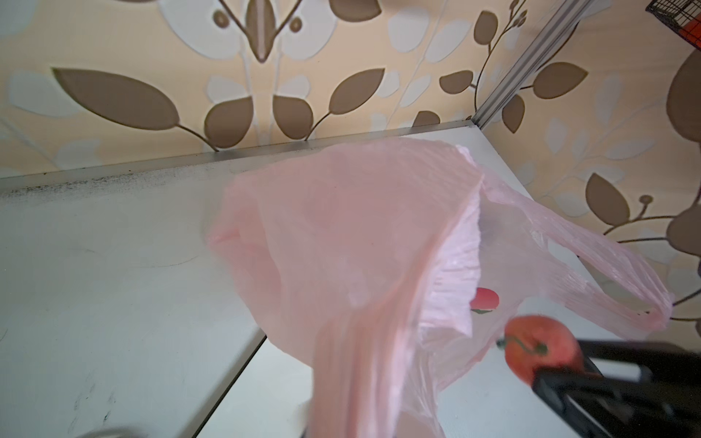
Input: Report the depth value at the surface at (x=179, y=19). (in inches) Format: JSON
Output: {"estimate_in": 10.4}
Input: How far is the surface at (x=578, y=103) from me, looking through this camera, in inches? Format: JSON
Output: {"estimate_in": 20.7}
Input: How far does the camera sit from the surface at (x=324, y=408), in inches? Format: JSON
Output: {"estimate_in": 2.5}
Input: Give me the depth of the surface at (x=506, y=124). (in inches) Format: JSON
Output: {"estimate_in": 26.0}
